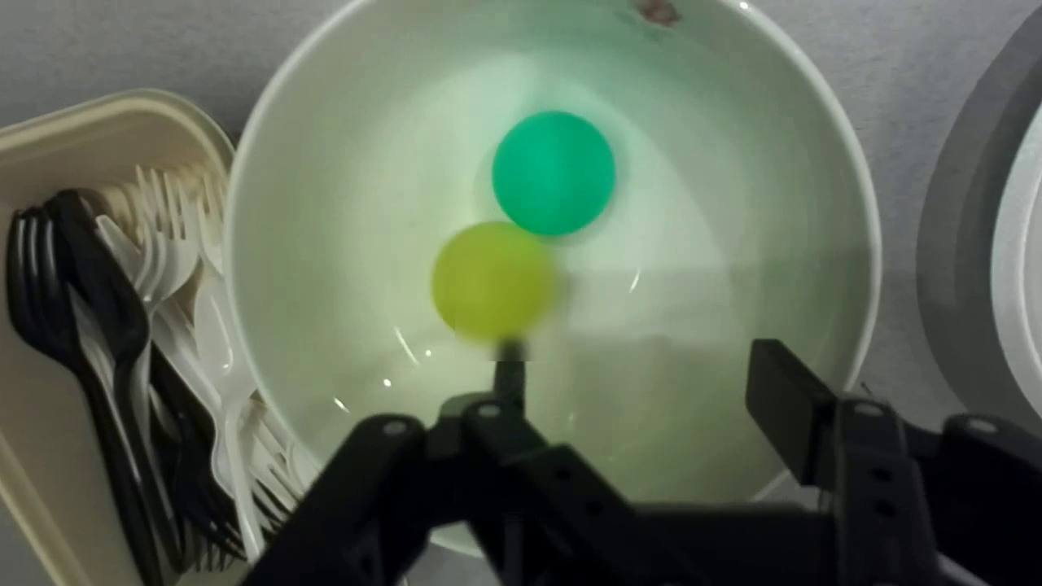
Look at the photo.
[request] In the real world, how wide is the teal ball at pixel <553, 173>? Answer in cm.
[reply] approximately 4.3 centimeters
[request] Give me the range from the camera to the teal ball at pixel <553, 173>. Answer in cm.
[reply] approximately 20.8 centimeters
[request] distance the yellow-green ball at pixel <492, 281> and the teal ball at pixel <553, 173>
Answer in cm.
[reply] approximately 4.6 centimeters
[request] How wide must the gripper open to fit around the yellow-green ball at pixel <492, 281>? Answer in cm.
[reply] approximately 4.6 centimeters
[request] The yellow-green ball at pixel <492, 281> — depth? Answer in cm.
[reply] approximately 22.4 centimeters
